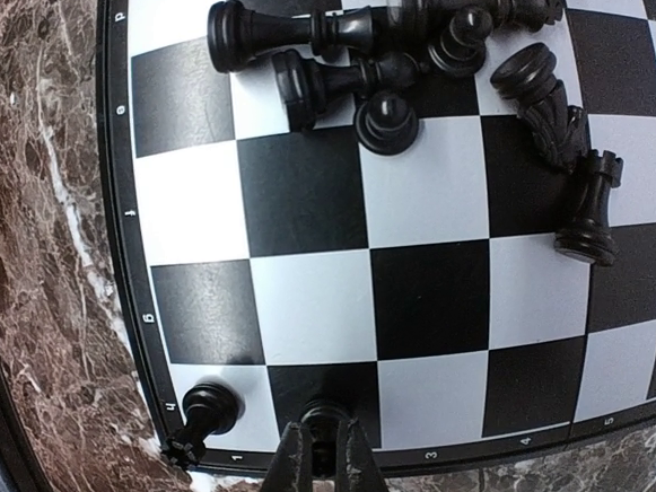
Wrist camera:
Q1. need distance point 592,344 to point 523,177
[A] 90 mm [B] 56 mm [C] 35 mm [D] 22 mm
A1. [B]

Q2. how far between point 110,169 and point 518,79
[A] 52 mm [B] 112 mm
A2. [B]

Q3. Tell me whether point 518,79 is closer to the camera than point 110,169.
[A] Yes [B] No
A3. [A]

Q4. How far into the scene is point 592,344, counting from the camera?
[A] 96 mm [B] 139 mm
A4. [A]

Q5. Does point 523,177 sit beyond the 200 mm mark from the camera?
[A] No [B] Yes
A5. [A]

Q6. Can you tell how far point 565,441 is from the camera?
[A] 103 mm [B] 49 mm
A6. [A]

